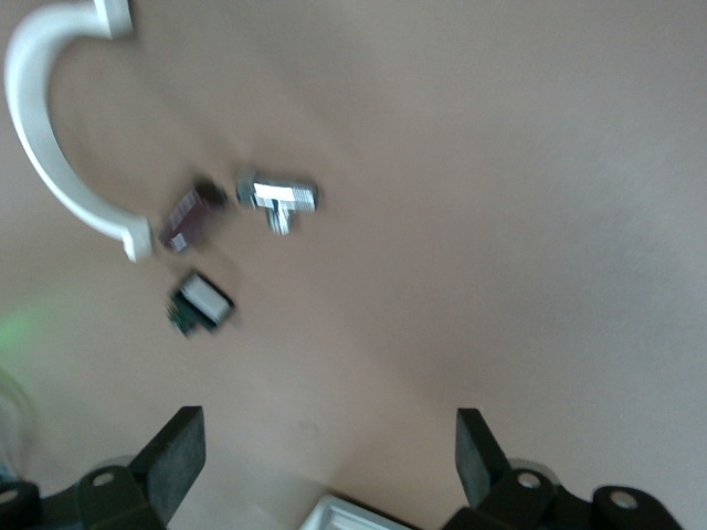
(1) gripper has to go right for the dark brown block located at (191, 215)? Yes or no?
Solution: no
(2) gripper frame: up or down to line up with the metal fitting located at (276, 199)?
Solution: up
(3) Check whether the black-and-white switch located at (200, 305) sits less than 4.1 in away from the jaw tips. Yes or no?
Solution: no
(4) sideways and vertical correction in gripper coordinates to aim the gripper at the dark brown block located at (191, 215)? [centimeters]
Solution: 11.5 cm to the left, then 8.9 cm up
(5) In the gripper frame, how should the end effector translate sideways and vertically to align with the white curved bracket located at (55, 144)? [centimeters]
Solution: 23.5 cm to the left, then 14.8 cm up
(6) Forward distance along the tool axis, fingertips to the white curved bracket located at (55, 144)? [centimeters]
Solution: 19.4 cm
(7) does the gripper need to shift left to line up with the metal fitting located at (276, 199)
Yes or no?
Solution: yes
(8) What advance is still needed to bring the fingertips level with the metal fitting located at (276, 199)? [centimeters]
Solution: 15.7 cm
